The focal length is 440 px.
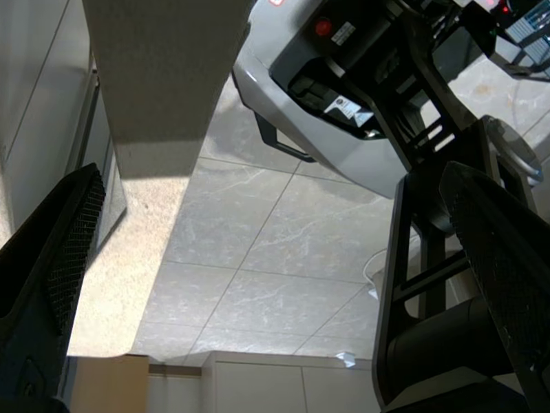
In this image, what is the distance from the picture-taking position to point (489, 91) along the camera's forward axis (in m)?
1.175

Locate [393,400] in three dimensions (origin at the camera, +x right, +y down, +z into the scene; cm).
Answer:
(11.0, 18.3, 43.4)

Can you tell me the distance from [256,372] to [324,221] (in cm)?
128.0

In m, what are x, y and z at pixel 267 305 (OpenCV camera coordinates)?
(-0.041, 0.441, 2.015)

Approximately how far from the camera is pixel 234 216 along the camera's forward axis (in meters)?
1.475

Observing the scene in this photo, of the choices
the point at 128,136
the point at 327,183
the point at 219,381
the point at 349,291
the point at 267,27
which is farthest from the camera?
the point at 219,381

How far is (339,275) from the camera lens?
1872 mm

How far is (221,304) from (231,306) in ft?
0.166

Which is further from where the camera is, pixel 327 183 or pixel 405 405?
pixel 327 183

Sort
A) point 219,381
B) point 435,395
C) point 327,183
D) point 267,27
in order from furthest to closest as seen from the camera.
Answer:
point 219,381, point 327,183, point 267,27, point 435,395

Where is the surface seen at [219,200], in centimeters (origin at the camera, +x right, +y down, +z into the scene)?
(-17.9, -2.1, 140.1)

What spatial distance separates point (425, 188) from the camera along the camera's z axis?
27.34 inches

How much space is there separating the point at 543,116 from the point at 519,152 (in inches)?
30.01

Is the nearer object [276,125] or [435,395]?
[435,395]

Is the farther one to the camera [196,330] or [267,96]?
[196,330]

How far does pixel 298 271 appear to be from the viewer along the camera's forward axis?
180.5cm

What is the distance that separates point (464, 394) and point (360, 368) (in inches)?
97.63

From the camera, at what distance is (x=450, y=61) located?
962mm

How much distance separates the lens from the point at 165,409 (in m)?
2.391

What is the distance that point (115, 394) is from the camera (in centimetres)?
213.5

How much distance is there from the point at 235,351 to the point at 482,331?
7.134ft

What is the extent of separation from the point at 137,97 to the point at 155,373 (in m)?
2.633

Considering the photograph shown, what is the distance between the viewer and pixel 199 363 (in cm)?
254.3
